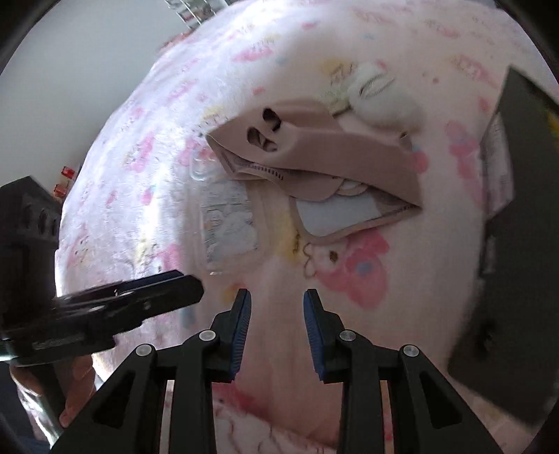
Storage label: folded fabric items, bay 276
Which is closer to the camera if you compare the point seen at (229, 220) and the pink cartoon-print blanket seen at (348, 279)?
The nearer one is the pink cartoon-print blanket.
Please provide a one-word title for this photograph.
Gripper
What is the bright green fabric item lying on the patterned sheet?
The fabric item is brownish-pink, not green.
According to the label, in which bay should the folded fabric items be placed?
The folded fabric items should be placed in bay 276.
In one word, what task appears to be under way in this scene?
Grasping
